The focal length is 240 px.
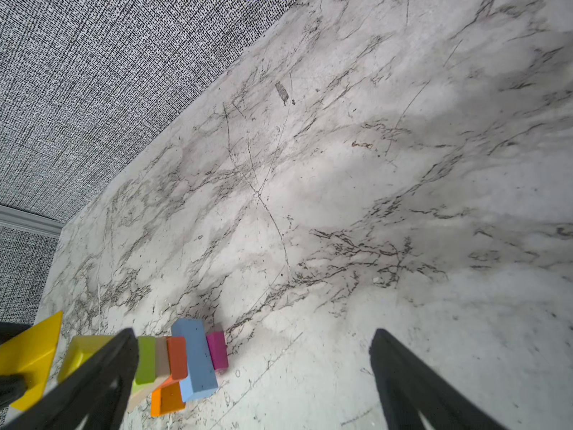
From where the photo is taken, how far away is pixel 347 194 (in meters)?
0.22

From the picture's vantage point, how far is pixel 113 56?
1.279ft

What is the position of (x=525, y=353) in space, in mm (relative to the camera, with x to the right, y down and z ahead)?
(120, 65, 143)

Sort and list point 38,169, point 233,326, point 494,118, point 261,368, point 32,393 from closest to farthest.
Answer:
point 32,393 < point 494,118 < point 261,368 < point 233,326 < point 38,169

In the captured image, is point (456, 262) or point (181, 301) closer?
point (456, 262)

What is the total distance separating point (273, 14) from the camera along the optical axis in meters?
0.40

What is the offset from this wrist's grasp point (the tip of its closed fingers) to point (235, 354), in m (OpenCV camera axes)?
(-0.035, 0.076, 0.131)

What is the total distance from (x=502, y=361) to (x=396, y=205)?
0.321ft

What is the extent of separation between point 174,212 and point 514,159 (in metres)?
0.37

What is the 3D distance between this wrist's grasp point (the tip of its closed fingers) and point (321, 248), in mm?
129

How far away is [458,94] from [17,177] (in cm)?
91.1

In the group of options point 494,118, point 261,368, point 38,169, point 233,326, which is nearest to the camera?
point 494,118

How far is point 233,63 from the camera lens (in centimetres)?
40.0

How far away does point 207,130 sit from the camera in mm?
380

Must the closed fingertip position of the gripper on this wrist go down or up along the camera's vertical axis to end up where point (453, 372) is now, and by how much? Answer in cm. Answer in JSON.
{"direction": "down", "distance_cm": 3.5}

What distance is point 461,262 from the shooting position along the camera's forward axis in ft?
0.55

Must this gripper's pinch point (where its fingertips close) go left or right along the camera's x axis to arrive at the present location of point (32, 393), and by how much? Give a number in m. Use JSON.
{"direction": "left", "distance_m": 0.140}

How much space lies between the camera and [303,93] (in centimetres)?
28.7

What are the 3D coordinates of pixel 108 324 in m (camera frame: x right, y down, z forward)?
(-0.290, 0.167, 0.360)

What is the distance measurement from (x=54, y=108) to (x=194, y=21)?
346 mm

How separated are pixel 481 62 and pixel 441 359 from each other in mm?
196

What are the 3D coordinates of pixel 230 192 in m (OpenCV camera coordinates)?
(-0.075, -0.027, 0.303)

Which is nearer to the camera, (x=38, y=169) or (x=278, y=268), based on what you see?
(x=278, y=268)

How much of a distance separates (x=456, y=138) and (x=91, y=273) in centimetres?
61.0

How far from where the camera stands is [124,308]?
1.146 feet

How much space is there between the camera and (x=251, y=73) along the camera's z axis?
35.9 cm
